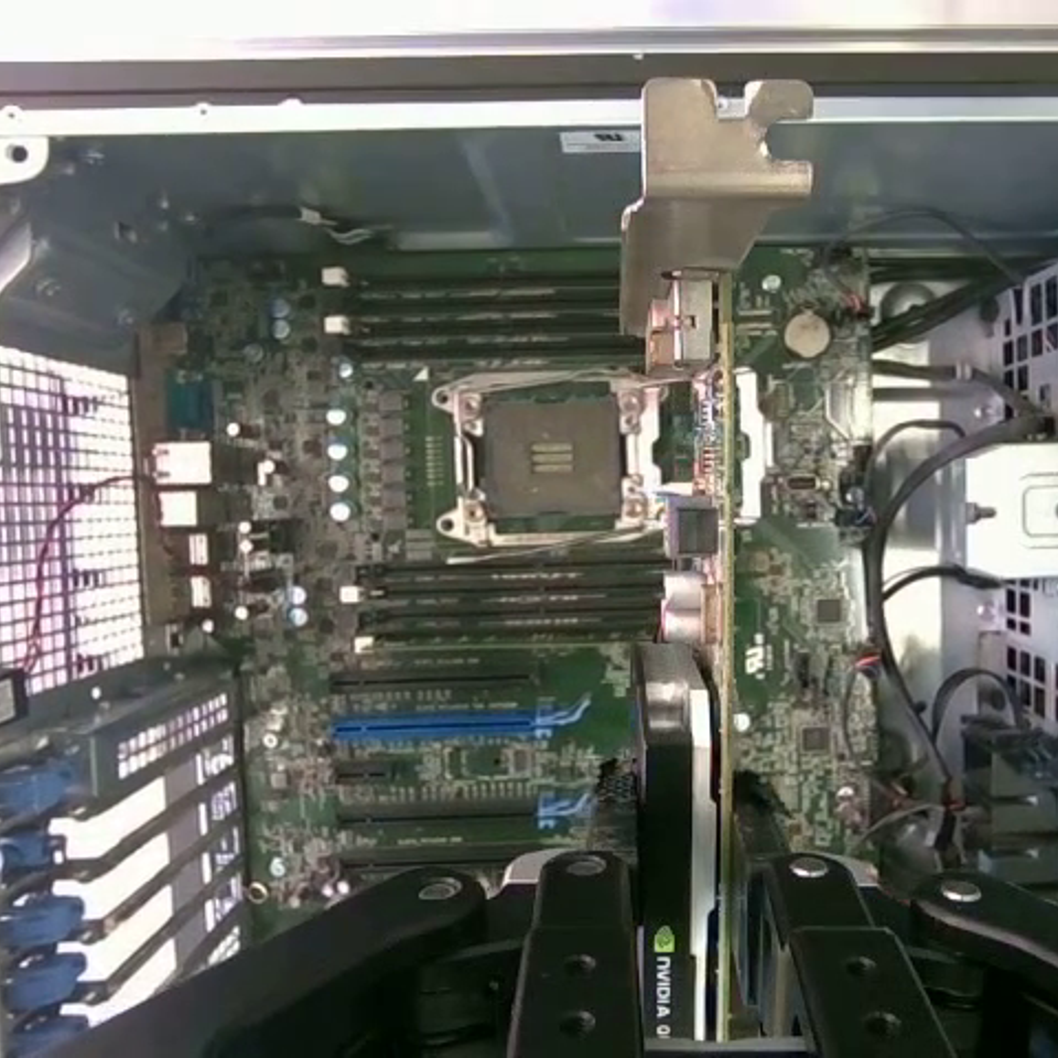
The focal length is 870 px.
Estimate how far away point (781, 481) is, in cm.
38.5
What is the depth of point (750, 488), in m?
0.34
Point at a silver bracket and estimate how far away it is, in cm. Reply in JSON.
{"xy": [1056, 508], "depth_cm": 31.2}
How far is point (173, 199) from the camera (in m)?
0.30
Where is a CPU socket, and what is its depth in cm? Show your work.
Location: (552, 468)
Edges: (454, 461), (650, 455)
Span in the image = √((650 - 454)² + (461 - 455)²) = 196 px
Real span ≈ 8.6 cm
Depth = focal length × real span / span in the image = 870 × 8.6 / 196 = 38.2 cm
